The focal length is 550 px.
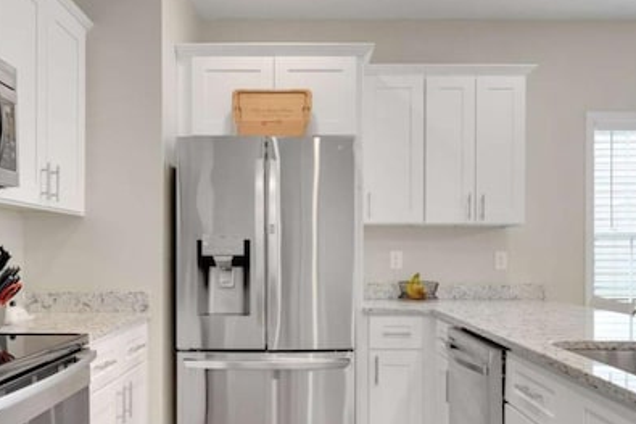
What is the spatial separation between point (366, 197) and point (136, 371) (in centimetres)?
175

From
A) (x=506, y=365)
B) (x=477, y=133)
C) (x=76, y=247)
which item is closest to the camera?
(x=506, y=365)

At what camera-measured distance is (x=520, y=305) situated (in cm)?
331

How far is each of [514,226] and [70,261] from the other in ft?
9.29

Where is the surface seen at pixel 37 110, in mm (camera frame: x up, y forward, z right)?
(424, 2330, -1182)

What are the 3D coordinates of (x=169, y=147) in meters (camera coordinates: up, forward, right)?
(0.34, 3.01, -0.81)

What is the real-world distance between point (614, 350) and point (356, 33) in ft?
9.12

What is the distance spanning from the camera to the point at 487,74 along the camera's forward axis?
3.58 m

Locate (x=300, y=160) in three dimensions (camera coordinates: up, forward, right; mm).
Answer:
(262, 2890, -95)

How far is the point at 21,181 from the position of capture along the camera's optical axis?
216cm

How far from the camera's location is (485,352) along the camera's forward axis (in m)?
2.10

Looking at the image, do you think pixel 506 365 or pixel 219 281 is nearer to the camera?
pixel 506 365

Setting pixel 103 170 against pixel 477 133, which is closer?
pixel 103 170

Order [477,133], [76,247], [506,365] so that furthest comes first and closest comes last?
[477,133]
[76,247]
[506,365]

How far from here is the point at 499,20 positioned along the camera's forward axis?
3.99m

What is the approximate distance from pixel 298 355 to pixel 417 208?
1287 mm

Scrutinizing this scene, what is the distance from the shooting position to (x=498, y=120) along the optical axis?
358cm

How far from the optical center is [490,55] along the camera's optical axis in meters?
3.99

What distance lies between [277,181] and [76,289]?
117 centimetres

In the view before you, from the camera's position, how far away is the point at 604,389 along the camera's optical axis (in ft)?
4.27

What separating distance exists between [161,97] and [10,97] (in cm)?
108

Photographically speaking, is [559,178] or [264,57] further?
[559,178]

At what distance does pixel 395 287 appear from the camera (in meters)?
3.78
